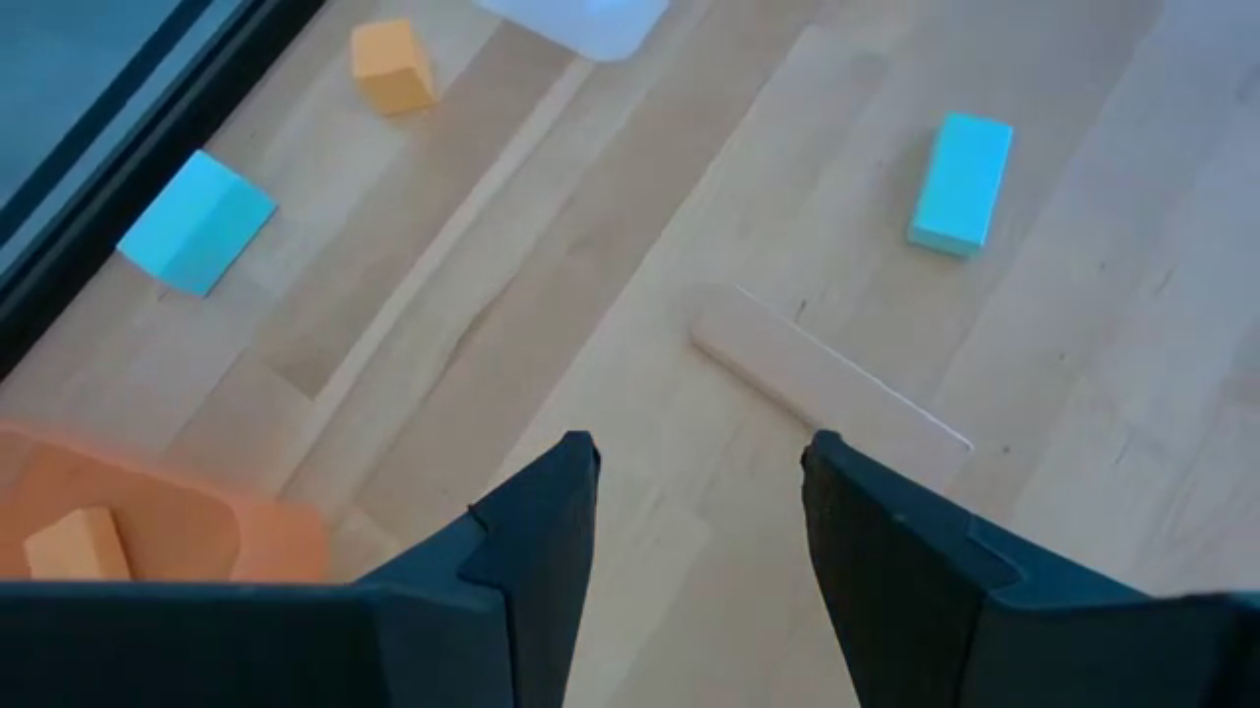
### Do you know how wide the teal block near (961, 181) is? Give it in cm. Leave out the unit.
3.1

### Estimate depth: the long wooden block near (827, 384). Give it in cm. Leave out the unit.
27.4

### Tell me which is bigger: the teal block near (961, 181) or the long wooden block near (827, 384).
long wooden block

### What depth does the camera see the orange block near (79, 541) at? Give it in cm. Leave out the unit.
27.3

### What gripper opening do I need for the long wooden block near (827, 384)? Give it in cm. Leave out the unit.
3.2

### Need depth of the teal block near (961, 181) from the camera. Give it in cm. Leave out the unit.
27.9

